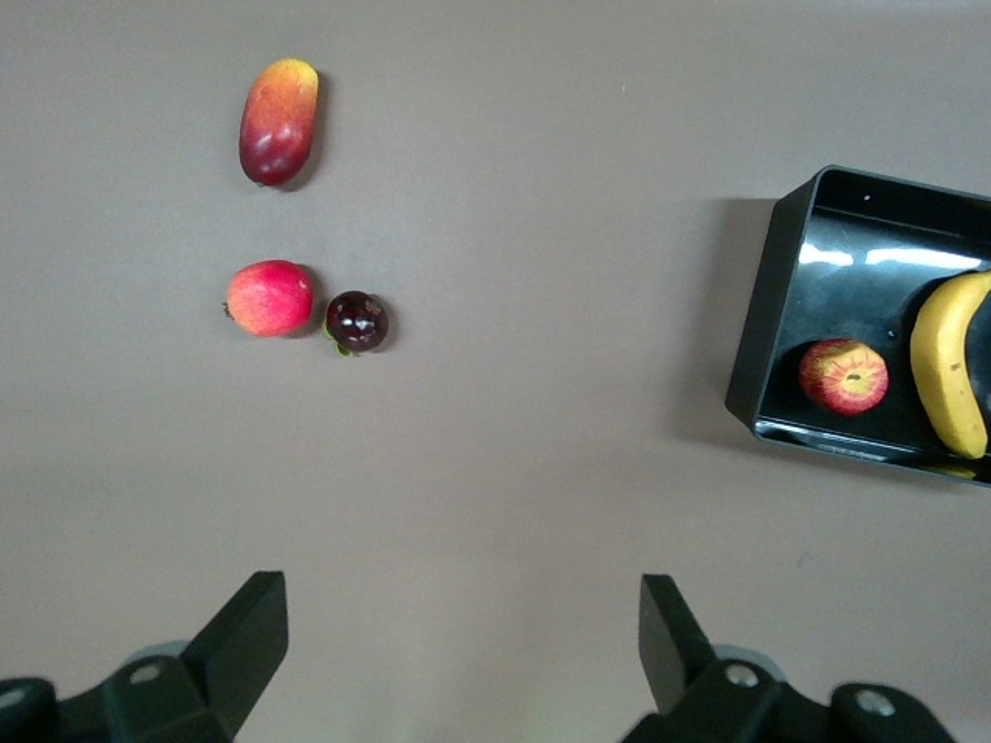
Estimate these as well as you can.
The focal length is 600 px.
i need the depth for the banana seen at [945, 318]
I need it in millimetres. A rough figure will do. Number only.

572

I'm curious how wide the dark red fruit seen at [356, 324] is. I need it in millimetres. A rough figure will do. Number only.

59

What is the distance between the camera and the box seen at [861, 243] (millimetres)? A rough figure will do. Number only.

603

